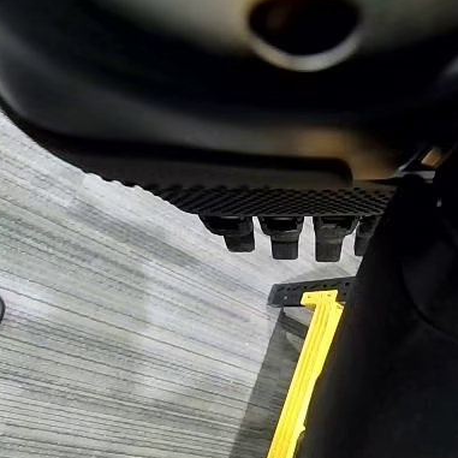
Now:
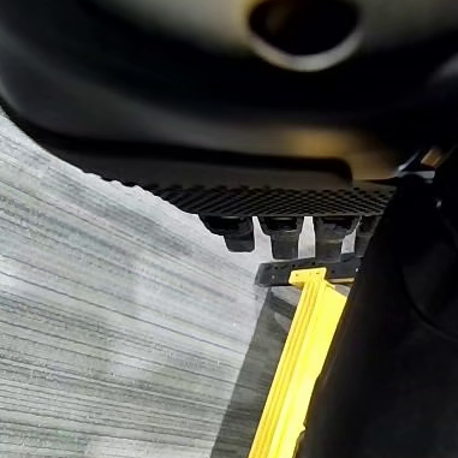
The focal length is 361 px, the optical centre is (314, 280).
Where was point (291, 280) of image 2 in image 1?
[303, 302]
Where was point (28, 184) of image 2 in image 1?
[55, 213]
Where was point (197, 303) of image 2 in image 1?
[211, 323]
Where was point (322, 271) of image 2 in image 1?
[334, 293]
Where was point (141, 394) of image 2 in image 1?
[156, 413]
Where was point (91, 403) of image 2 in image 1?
[109, 421]
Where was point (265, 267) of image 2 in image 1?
[277, 288]
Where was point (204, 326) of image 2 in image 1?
[218, 346]
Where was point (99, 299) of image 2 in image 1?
[118, 321]
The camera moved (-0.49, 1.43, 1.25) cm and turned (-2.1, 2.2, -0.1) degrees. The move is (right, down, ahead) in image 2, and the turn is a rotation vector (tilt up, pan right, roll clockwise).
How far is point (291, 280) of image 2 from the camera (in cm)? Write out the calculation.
Same point in image 1: (303, 302)
Lens distortion: small
With the camera's turn undone = (303, 302) rotated by (2.1, -2.2, 0.1) degrees = (289, 289)
Shift in y = 289 - 280 = 9 px, too small to triangulate
Estimated depth ≈ 67.4 cm
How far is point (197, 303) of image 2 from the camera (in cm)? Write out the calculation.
Same point in image 1: (211, 323)
Lens distortion: small
With the camera's turn undone = (211, 323) rotated by (2.1, -2.2, 0.1) degrees = (196, 310)
Shift in y = 310 - 303 = 7 px, too small to triangulate
Estimated depth ≈ 66.3 cm
